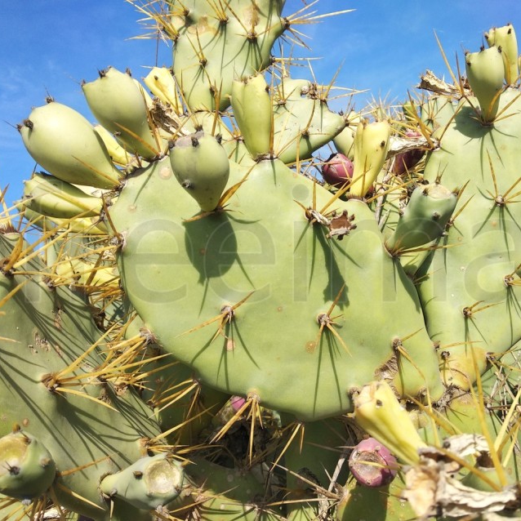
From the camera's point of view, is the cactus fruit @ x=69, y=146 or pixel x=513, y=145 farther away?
Pixel x=513, y=145.
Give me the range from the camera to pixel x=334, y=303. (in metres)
0.435 m.
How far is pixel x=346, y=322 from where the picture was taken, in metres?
0.447 m.
